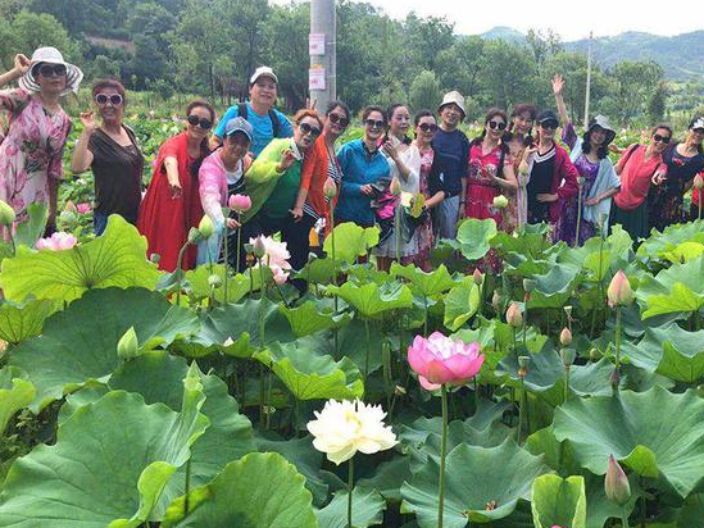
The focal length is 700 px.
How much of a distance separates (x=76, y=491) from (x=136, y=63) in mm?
41905

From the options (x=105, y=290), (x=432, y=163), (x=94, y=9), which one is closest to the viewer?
(x=105, y=290)

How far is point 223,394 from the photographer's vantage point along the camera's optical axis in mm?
1235

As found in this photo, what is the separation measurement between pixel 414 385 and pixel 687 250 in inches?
41.8

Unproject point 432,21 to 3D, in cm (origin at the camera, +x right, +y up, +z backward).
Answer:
(659, 1980, -5684)

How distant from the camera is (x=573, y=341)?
184 centimetres

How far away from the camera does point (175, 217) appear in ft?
10.6

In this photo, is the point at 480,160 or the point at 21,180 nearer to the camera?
the point at 21,180

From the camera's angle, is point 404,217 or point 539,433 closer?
point 539,433

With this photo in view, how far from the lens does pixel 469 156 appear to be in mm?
4200

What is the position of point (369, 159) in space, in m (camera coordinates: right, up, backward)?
(0.10, 0.57, -3.81)

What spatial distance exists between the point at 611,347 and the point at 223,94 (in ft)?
114

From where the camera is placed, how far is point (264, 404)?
5.02ft

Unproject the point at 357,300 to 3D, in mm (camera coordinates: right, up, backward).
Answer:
(13, -88, -1691)

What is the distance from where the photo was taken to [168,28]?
48.6 m

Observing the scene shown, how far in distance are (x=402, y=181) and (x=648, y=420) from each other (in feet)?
8.89

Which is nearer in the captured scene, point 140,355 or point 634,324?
point 140,355

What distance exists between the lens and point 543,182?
435 cm

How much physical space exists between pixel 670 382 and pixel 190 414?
975 mm

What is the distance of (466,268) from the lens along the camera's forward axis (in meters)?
2.71

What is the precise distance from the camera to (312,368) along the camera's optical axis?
145 cm

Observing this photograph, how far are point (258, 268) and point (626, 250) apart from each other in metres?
1.24

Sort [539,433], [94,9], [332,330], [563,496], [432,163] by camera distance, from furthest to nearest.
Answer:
[94,9], [432,163], [332,330], [539,433], [563,496]
